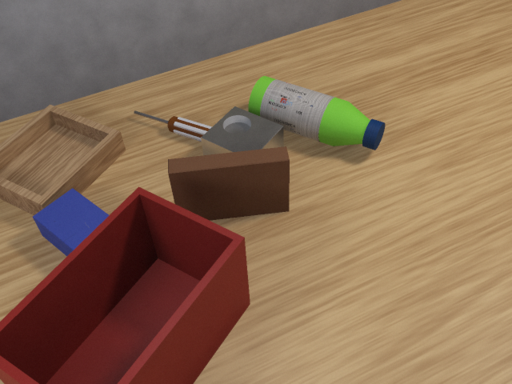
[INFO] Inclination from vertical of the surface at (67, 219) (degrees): 90
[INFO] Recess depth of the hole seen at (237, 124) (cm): 1
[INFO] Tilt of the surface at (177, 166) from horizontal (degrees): 0
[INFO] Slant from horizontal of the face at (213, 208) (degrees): 90
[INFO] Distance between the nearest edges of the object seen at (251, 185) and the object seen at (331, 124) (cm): 8
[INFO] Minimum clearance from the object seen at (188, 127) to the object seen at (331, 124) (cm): 4
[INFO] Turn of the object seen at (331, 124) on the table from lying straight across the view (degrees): 30
